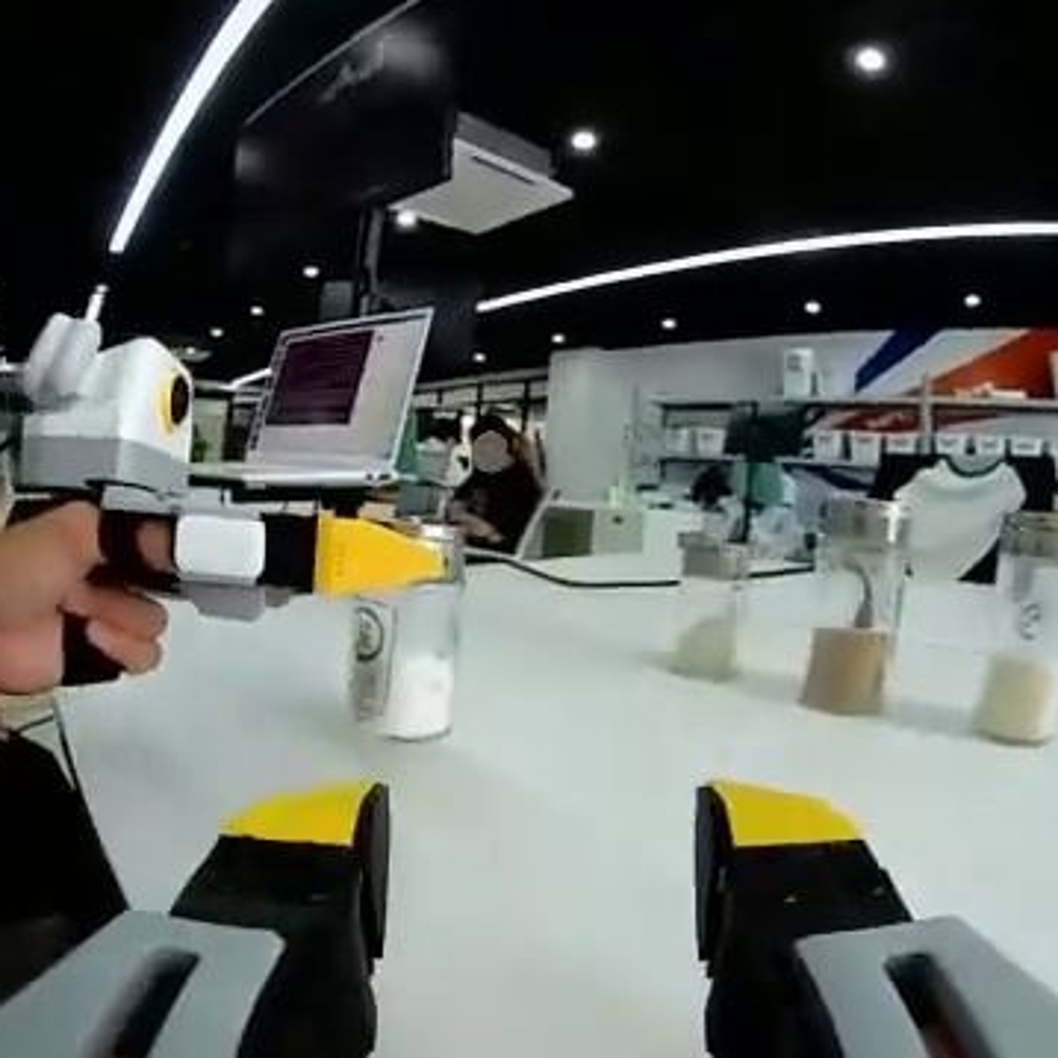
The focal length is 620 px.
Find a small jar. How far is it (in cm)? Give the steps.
Pixel: (408, 629)
Edge pixels: (356, 627), (458, 635)
Apparent size = sqrt((458 - 356)^2 + (635 - 627)^2) = 102 px
Actual size: about 4.8 cm
Depth = focal length * actual size / apparent size = 620 * 4.8 / 102 = 29.2 cm
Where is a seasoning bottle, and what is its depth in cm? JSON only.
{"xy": [864, 531], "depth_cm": 30.9}
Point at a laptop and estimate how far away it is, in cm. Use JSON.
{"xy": [328, 428], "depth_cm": 88.6}
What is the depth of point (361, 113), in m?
0.754
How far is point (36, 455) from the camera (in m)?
0.184
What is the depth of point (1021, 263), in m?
3.514
